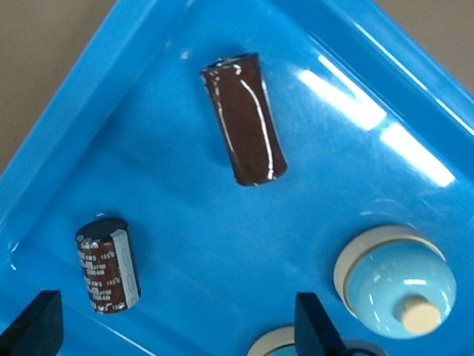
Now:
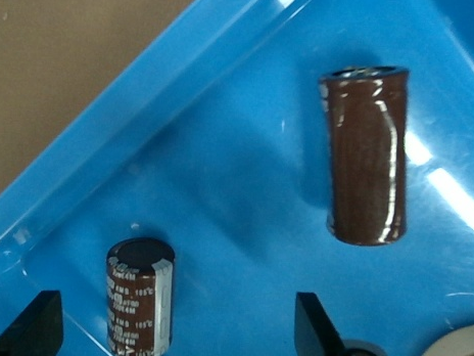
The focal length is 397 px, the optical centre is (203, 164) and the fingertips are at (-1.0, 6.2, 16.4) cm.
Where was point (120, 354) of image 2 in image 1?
[101, 310]
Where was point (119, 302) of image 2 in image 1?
[90, 268]
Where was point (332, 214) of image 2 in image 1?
[232, 167]
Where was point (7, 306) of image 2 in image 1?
[5, 295]
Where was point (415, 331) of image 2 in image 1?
[325, 247]
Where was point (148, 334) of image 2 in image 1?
[118, 288]
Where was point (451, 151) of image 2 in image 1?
[312, 105]
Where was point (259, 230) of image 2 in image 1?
[190, 193]
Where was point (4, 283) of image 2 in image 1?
out of view
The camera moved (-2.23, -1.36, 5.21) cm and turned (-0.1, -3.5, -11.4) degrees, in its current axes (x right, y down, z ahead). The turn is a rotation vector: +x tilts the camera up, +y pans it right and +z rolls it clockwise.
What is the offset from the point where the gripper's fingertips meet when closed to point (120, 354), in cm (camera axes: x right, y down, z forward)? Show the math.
Match in image 1: (101, 310)
Lens distortion: small
With the camera's turn undone = (101, 310) rotated by (0.1, 3.5, 11.4) degrees = (100, 287)
Disparity in y = 287 - 354 = -67 px
Pixels from centre = 287 - 164 = 123 px
Depth = (focal length * move down - pixels from centre * move ahead) / disparity = (397 * (-1.36) - 123 * 5.21) / (-67) = (-539.92 - 640.83) / (-67) = -1180.75 / (-67) = 17.6 cm
Right of the camera = (x - centre x) * depth / focal length = (120 - 203) * 17.6 / 397 = -3.7 cm
Down from the camera = (y - centre y) * depth / focal length = (354 - 164) * 17.6 / 397 = 8.4 cm
Offset = (right, down, depth) - fingertips = (-3.7, 8.4, 17.6) - (-1.0, 6.2, 16.4) = (-2.7, 2.2, 1.2) cm
Would the fingertips close on that exact spot? no
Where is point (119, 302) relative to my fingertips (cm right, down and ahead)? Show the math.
Match in image 1: (90, 268)
Lens distortion: small
With the camera's turn undone = (90, 268) rotated by (0.1, 3.5, 11.4) degrees = (98, 244)
Disparity in y = 244 - 302 = -58 px
Pixels from centre = 244 - 164 = 80 px
Depth = (focal length * move down - pixels from centre * move ahead) / disparity = (397 * (-1.36) - 80 * 5.21) / (-58) = (-539.92 - 416.8) / (-58) = -956.72 / (-58) = 16.5 cm
Right of the camera = (x - centre x) * depth / focal length = (119 - 203) * 16.5 / 397 = -3.5 cm
Down from the camera = (y - centre y) * depth / focal length = (302 - 164) * 16.5 / 397 = 5.7 cm
Offset = (right, down, depth) - fingertips = (-3.5, 5.7, 16.5) - (-1.0, 6.2, 16.4) = (-2.5, -0.5, 0.1) cm
Would the fingertips close on that exact spot? maybe
